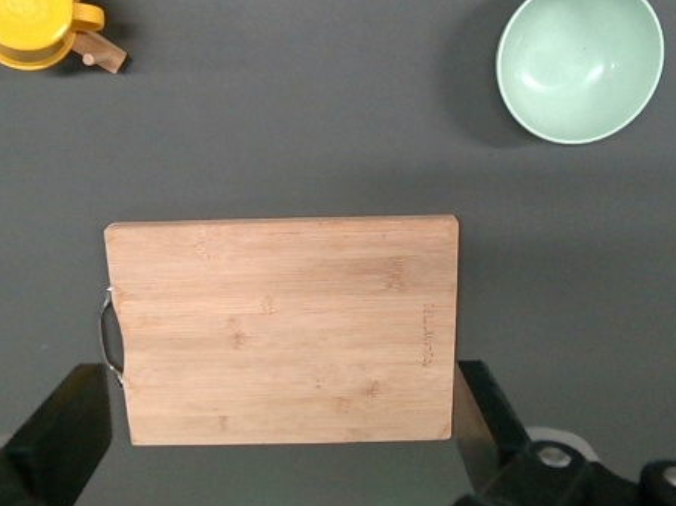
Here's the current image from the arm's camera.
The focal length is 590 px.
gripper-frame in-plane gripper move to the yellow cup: left by 19.8 centimetres, up by 15.3 centimetres
